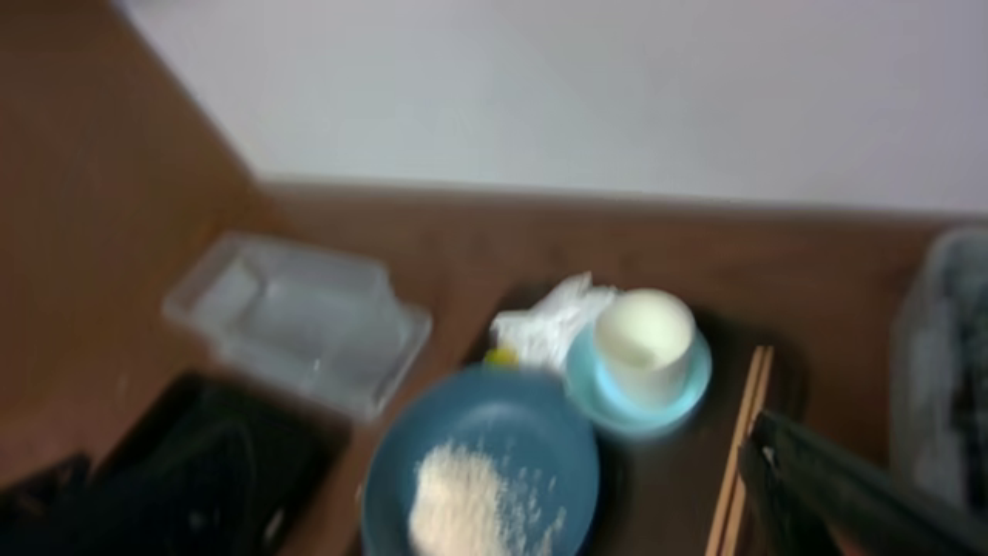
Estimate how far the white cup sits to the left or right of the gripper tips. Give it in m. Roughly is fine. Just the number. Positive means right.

0.12

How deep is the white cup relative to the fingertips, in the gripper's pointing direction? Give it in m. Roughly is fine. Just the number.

0.28

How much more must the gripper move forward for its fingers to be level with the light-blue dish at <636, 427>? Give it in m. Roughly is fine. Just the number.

0.24

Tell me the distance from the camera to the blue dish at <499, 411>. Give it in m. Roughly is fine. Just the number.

0.47

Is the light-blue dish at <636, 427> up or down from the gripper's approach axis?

down

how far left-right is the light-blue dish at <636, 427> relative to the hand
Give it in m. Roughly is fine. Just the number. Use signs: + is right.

0.11

